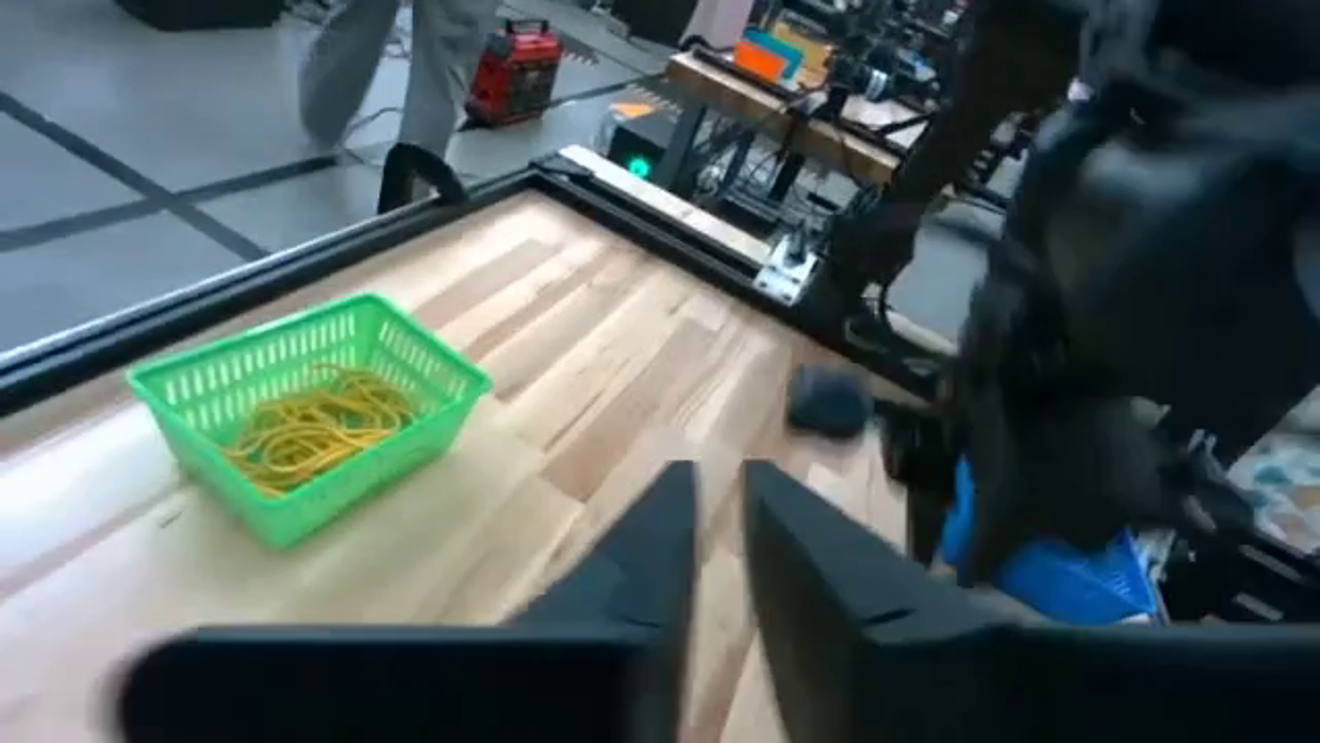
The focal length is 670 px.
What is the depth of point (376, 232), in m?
0.574
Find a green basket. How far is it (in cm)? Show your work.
Location: (384, 473)
Opposite edges: (273, 323), (377, 492)
Size in the image = sqrt((377 - 273)^2 + (492 - 323)^2) = 198 px
Physical size ≈ 11.7 cm
Depth = focal length * physical size / size in the image = 670 * 11.7 / 198 = 39.6 cm
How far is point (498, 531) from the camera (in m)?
0.406
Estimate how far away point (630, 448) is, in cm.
50.6
